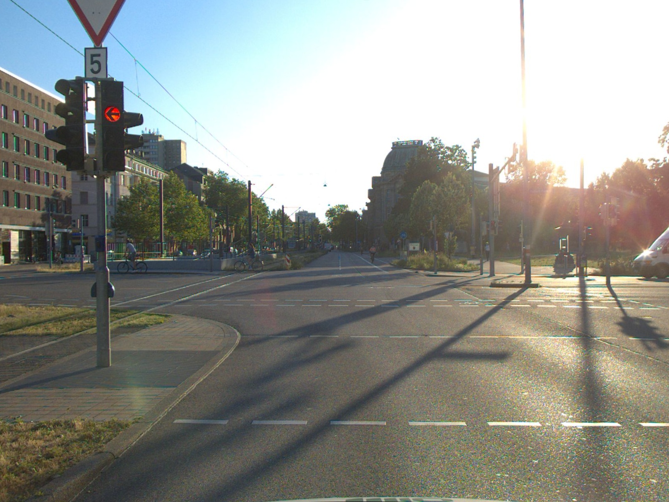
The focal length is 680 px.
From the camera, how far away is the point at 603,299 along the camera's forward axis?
1964 centimetres

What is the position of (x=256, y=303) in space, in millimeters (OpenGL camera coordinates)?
(-2116, -1375, -18497)

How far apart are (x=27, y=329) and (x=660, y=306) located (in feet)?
51.0

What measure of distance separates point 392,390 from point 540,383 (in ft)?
5.71

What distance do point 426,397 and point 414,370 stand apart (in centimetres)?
148

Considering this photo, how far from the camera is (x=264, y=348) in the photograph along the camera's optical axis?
10345mm

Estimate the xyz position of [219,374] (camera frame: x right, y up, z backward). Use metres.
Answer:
(-1.41, -1.44, -8.35)

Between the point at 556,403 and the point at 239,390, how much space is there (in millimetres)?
3318

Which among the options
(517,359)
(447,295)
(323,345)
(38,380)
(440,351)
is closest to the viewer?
(38,380)

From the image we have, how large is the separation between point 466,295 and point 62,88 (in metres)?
15.5

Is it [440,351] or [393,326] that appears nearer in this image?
[440,351]

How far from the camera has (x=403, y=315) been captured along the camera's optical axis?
15.4m

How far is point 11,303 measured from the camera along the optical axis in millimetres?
18954

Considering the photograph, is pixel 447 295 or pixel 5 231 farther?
pixel 5 231

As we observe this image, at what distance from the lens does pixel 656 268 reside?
112 feet

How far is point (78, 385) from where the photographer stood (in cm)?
759

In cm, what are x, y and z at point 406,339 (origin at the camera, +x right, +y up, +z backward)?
(120, -142, -1127)

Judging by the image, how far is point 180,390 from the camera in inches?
286

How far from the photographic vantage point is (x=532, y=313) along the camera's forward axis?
15597 mm

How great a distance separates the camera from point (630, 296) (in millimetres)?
20841

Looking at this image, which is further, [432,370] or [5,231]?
[5,231]

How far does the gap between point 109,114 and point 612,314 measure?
1230 centimetres

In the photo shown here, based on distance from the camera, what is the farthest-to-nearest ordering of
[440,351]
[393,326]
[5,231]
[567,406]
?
[5,231] > [393,326] > [440,351] > [567,406]
